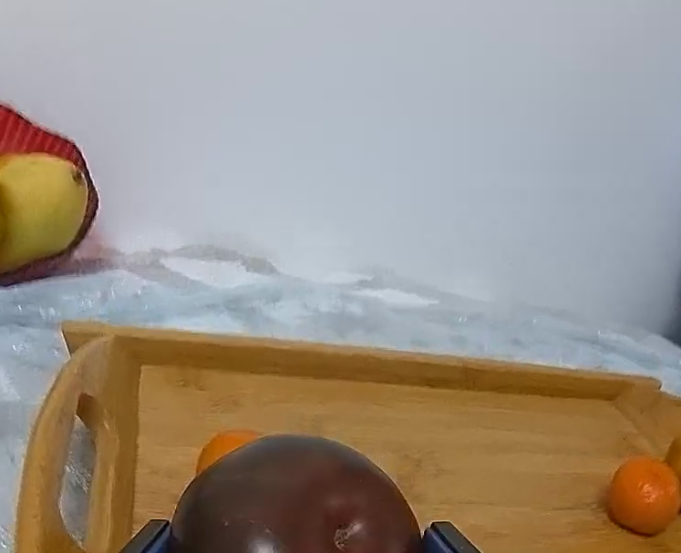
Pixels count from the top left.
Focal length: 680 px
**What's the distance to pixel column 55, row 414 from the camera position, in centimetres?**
22.7 cm

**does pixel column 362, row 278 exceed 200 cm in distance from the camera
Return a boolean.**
False

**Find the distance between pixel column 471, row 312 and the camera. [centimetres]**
60.1 cm

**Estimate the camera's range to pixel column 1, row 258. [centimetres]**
42.4 cm

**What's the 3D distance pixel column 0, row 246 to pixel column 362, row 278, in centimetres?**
37.7 cm

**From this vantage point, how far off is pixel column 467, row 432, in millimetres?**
347 mm

